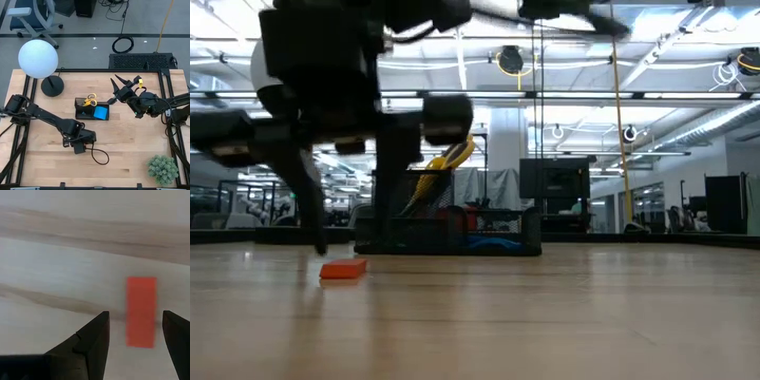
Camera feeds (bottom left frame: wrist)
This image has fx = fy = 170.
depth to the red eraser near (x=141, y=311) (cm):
12.7
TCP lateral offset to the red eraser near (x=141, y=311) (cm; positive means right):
0.7
